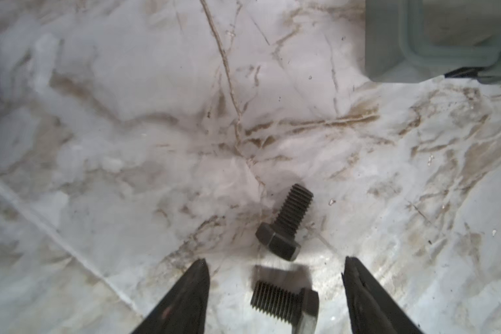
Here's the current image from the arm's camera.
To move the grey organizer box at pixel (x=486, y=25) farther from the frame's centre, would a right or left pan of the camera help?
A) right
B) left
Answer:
B) left
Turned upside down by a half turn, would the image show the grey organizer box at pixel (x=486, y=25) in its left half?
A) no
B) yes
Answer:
B) yes
